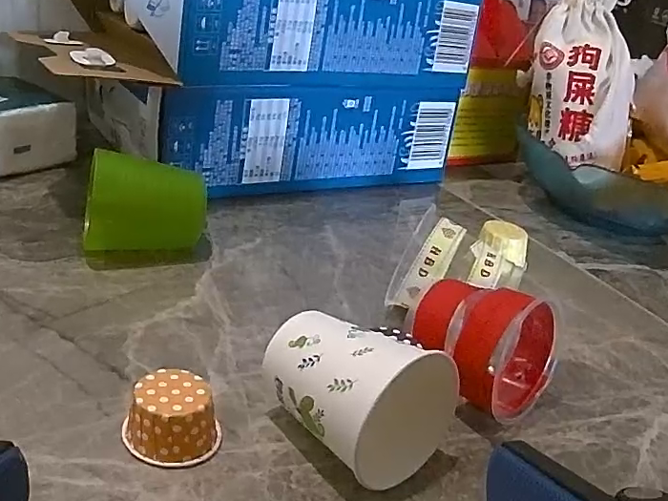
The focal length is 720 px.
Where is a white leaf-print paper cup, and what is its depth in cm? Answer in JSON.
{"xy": [356, 395], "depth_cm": 30.3}
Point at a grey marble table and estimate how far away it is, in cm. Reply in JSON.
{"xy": [25, 372], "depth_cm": 37.8}
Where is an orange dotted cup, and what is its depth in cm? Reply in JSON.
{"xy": [171, 418], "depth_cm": 32.1}
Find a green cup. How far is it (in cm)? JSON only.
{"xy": [142, 204], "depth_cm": 48.0}
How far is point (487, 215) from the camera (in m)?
0.650
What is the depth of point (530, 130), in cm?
66.4
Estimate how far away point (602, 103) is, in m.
0.586
